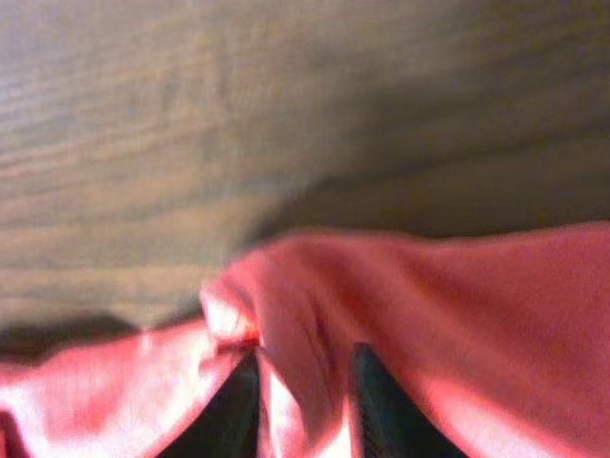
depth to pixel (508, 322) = 0.12 meters
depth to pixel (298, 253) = 0.14 meters
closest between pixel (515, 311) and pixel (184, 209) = pixel (515, 311)
